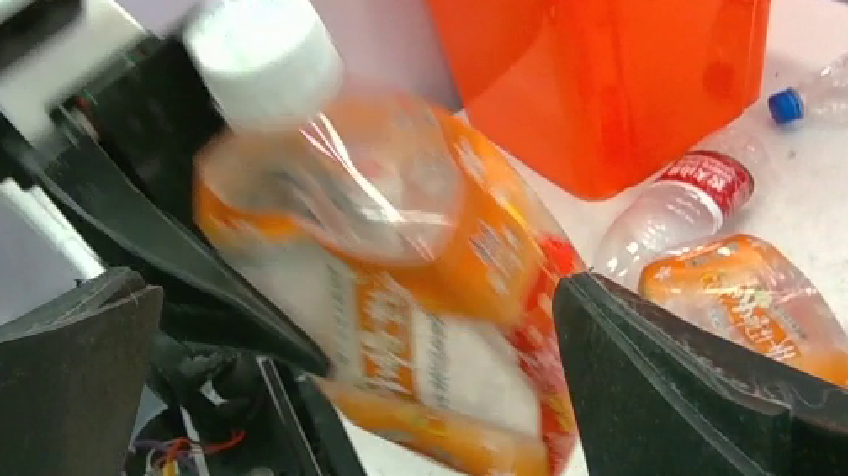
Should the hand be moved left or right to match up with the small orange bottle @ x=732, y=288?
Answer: Going by the photo, right.
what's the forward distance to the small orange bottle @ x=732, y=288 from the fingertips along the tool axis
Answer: About 19.2 centimetres along the axis.
